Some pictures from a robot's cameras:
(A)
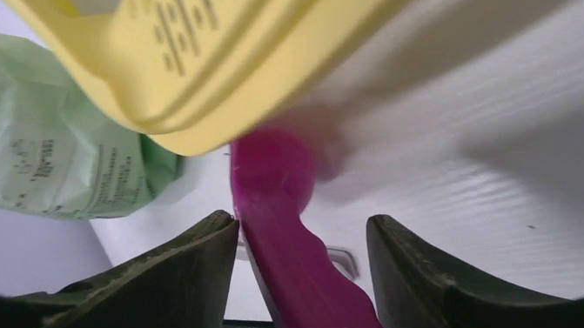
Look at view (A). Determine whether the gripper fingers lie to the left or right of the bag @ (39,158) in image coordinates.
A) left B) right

B

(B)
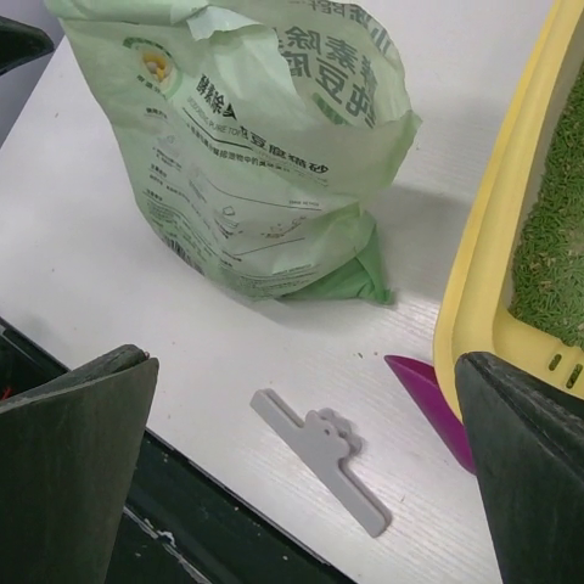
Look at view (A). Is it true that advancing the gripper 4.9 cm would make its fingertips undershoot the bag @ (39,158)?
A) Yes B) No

A

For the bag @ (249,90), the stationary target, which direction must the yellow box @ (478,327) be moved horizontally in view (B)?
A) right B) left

B

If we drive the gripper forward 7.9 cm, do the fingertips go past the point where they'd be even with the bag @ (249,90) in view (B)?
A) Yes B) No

B

